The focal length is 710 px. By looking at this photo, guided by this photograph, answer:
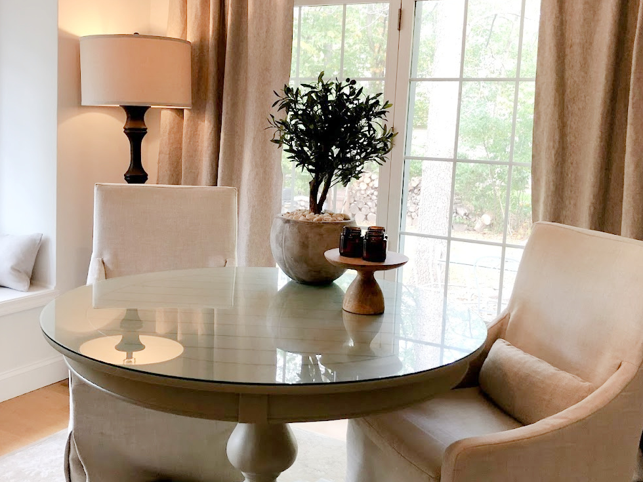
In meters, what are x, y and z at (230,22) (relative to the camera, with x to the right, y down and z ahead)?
(-0.44, -1.05, 3.36)

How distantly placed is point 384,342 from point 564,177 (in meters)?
1.42

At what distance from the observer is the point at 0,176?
355 centimetres

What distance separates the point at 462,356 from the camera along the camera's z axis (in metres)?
1.52

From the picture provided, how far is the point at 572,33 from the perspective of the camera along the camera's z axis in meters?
2.62

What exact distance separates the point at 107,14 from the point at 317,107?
1952 millimetres

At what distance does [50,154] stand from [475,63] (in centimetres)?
200

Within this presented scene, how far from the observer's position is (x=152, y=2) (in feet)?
12.2

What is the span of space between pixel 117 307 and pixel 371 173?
1735 mm

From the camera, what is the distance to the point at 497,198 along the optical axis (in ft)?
9.81

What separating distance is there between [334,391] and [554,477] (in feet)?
1.84

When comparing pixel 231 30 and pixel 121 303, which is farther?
pixel 231 30

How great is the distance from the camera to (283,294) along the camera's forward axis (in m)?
2.02

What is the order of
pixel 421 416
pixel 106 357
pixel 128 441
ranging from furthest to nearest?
pixel 128 441, pixel 421 416, pixel 106 357

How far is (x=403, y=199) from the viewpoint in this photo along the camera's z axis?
322 centimetres

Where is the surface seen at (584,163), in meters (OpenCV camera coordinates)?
(0.98, -0.29, 2.63)

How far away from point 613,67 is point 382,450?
5.43ft

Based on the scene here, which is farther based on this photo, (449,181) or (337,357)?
(449,181)

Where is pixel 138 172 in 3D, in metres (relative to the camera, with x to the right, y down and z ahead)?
(-0.88, -0.33, 3.39)

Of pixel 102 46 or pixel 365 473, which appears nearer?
pixel 365 473

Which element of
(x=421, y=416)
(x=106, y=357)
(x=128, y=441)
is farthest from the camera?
(x=128, y=441)

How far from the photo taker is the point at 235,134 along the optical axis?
346 cm

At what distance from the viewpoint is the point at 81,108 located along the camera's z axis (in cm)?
341
